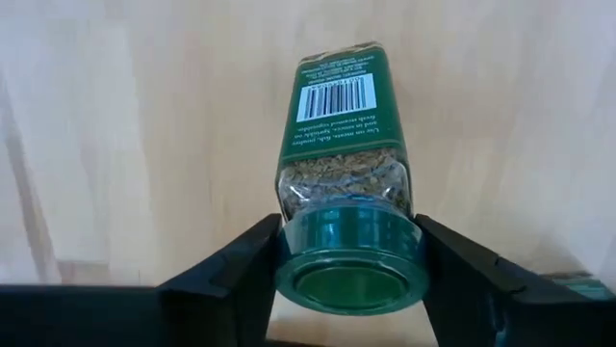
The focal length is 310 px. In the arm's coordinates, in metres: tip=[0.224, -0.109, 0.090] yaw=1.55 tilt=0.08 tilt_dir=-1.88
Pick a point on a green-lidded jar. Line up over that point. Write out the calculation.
Green-lidded jar: at (351, 271)
Where the gripper would land: (339, 230)
Gap right in the picture ≈ 0.003 m
Gap up in the picture ≈ 0.006 m (measured in the arm's xy plane; from this camera angle, the point appears below the landing spot)
Picture right, in the arm's axes = (cos(yaw), sin(yaw)) = (cos(1.55), sin(1.55)) = (0.021, 1.000)
Picture up, in the arm's axes = (-sin(yaw), cos(yaw)) = (-1.000, 0.021)
Move = gap right × picture right + gap up × picture up = 0.003 × (0.021, 1.000) + 0.006 × (-1.000, 0.021) = (-0.006, 0.003) m
Target = tip + move = (0.224, -0.109) + (-0.006, 0.003) = (0.218, -0.106) m
Distance to move = √((-0.006)² + 0.003²) = 0.007 m
Lined up before moving (within 0.02 m)? 0.007 < 0.02, so yes
